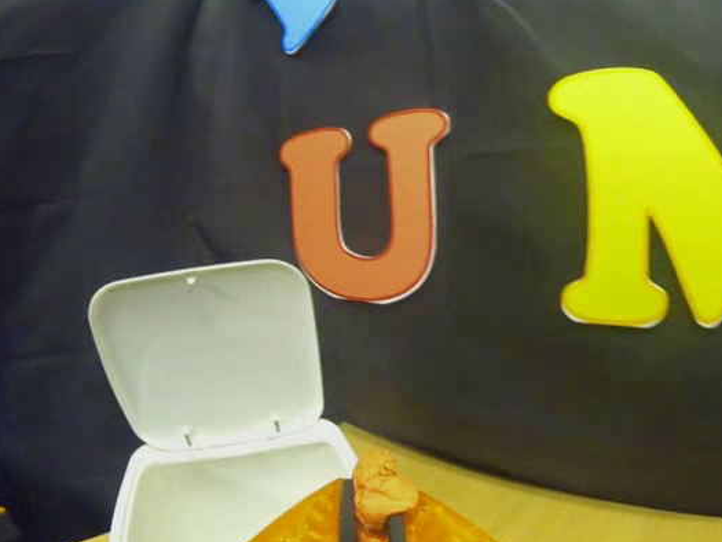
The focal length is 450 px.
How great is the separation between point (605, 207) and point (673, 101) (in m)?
0.15

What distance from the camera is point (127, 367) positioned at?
33.7 cm

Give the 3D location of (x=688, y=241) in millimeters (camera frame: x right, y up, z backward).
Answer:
(316, 38, -339)

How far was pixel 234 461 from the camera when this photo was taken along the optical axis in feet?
1.23

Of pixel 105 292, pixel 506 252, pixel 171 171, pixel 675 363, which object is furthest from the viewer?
pixel 171 171

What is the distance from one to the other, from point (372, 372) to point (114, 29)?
952 millimetres

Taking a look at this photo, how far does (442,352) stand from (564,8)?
1.722ft

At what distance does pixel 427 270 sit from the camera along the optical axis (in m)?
0.56

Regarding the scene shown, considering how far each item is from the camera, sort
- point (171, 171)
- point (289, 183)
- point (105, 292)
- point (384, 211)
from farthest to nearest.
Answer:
point (171, 171), point (289, 183), point (384, 211), point (105, 292)

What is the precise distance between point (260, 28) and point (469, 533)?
0.92 meters

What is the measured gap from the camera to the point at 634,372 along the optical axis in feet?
1.31

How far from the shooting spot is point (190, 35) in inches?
32.83

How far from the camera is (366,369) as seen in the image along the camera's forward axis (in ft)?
2.17

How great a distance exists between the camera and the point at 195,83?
33.66 inches

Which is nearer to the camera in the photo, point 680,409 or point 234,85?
point 680,409

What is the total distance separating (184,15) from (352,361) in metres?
0.95

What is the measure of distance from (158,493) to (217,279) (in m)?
0.24

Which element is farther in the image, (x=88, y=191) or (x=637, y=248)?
(x=88, y=191)

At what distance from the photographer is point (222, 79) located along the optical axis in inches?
32.82

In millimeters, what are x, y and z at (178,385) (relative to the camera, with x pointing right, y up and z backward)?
(-165, -114, -357)

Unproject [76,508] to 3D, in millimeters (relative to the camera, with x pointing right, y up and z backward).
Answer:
(-788, -715, -842)

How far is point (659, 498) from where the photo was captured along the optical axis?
408 mm

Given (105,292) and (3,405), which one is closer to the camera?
(105,292)
